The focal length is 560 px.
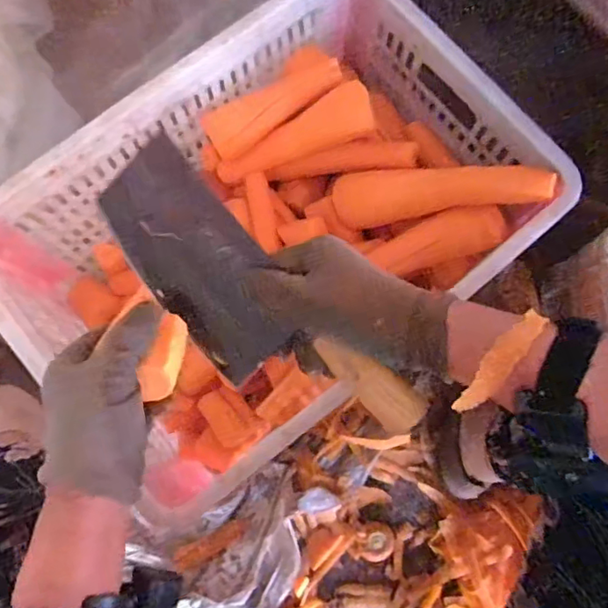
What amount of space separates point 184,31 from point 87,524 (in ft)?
2.44

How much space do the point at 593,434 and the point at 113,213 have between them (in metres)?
0.34

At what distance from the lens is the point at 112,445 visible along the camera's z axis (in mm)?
342

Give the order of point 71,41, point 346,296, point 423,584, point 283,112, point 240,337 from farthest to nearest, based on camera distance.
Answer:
point 71,41 > point 423,584 > point 283,112 > point 240,337 > point 346,296

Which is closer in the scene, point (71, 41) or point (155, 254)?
point (155, 254)

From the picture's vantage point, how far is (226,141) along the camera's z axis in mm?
619

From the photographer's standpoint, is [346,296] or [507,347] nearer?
[507,347]

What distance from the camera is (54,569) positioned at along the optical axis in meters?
0.32

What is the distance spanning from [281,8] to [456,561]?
0.67 m

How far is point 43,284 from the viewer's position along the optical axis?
26.27 inches

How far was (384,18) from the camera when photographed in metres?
0.59

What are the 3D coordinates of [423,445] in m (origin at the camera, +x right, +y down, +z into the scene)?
(0.161, 0.190, 0.747)

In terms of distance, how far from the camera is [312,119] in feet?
2.05

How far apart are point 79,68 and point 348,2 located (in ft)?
1.43

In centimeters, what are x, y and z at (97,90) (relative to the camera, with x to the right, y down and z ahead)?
(-30.2, -31.2, 81.3)

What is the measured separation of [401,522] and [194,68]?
0.60 metres

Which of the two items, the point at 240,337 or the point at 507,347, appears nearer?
the point at 507,347

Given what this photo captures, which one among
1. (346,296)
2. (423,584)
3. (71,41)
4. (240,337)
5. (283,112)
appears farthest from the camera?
(71,41)

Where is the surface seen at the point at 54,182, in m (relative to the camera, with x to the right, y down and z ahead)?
(-0.245, -0.119, 0.546)

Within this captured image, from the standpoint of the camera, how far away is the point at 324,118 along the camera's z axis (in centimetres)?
62.5

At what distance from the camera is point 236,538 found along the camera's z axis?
715mm

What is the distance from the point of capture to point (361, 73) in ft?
2.30

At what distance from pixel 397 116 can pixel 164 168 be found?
38.4 centimetres
